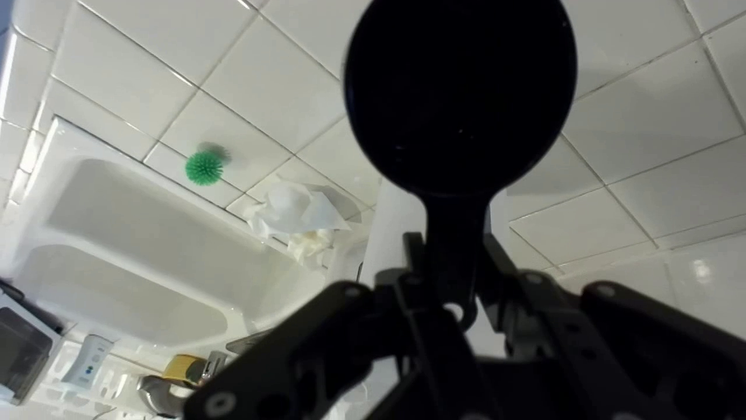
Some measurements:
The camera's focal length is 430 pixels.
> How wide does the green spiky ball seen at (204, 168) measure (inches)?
1.5 inches
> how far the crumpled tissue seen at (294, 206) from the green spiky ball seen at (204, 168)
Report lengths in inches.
4.1 inches
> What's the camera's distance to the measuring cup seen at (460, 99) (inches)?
5.9 inches
